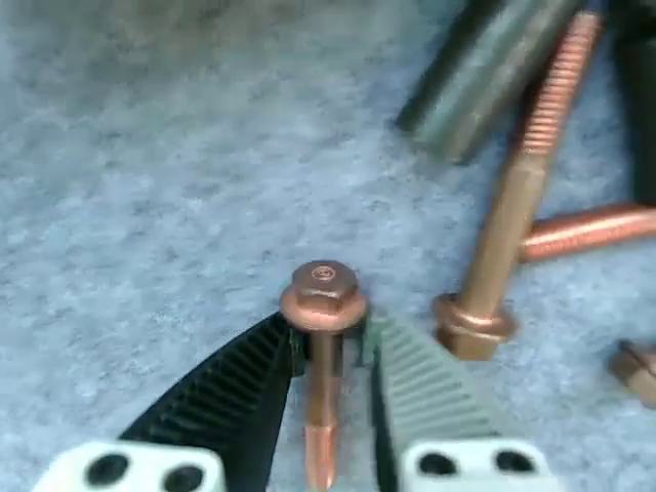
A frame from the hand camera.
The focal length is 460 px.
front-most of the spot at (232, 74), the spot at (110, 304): The spot at (232, 74).
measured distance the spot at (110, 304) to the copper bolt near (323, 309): 2.0 inches.
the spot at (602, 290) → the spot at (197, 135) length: 3.9 inches.
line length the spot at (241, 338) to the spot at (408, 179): 2.0 inches.
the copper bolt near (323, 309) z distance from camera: 4.0 inches.
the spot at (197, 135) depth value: 3.6 inches.
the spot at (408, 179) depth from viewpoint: 3.8 inches.
